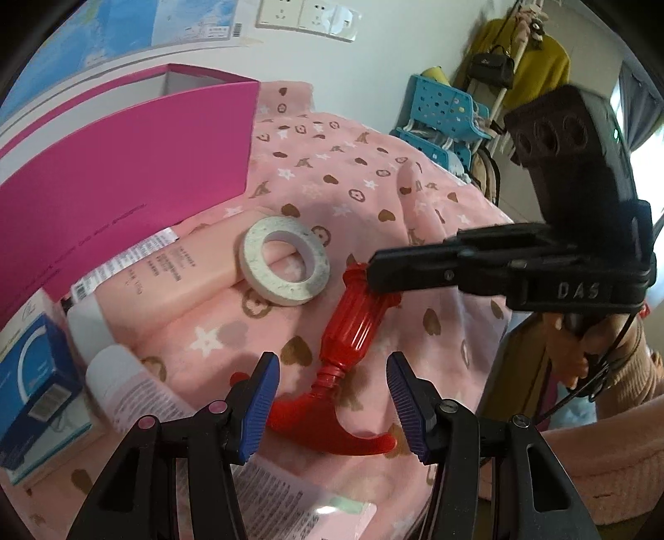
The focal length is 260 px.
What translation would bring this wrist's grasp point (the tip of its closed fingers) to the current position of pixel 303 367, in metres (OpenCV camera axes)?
(-0.016, 0.009, 0.010)

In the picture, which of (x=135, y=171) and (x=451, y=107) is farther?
(x=451, y=107)

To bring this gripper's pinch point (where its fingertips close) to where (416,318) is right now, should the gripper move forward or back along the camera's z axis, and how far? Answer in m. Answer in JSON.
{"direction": "forward", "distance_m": 0.043}

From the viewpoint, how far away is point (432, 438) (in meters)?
0.066

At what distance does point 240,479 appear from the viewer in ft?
0.267

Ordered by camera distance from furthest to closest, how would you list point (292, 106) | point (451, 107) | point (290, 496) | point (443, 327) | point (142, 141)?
1. point (451, 107)
2. point (292, 106)
3. point (443, 327)
4. point (142, 141)
5. point (290, 496)

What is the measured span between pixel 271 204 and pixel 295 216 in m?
0.025

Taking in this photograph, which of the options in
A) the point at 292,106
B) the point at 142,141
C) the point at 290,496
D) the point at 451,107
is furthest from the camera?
the point at 451,107

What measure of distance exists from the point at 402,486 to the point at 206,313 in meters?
0.154

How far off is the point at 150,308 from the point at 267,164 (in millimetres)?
205

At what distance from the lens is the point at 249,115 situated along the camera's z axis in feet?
0.505

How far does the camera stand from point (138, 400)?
0.268 ft

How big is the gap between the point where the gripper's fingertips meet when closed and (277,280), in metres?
0.056

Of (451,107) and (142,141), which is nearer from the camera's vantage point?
(142,141)

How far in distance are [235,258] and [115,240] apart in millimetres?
103

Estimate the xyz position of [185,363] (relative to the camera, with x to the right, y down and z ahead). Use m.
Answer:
(-0.084, 0.041, 0.125)

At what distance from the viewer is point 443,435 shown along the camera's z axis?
0.066 meters

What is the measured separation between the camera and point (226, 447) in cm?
6.1

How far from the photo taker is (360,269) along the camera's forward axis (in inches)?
5.45

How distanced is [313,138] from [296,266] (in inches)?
9.67

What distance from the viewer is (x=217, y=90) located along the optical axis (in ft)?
0.383

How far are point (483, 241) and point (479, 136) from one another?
0.779m

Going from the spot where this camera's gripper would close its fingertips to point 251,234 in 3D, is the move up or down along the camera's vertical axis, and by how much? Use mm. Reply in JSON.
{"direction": "up", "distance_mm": 70}

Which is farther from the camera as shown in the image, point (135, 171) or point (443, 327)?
point (443, 327)

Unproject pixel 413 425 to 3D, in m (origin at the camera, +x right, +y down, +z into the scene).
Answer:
(0.028, 0.046, 0.077)

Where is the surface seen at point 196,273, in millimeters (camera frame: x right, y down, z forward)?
(-78, -10, 133)

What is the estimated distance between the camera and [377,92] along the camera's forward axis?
0.568 meters
